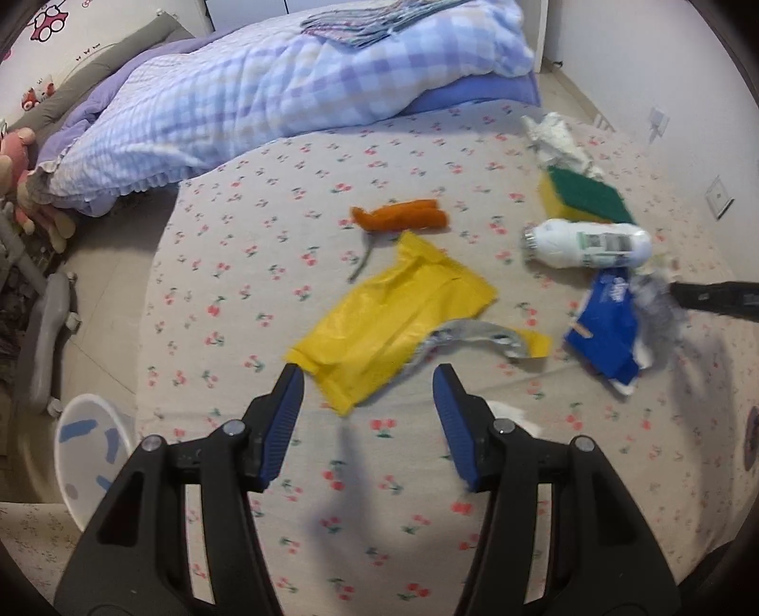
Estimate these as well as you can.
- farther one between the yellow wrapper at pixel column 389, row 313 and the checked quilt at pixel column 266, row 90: checked quilt
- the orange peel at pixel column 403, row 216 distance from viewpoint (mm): 211
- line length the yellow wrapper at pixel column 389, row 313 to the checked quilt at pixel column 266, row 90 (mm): 355
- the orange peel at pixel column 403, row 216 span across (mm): 22
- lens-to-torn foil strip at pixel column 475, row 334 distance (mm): 167
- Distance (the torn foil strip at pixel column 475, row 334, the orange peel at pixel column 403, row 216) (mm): 101
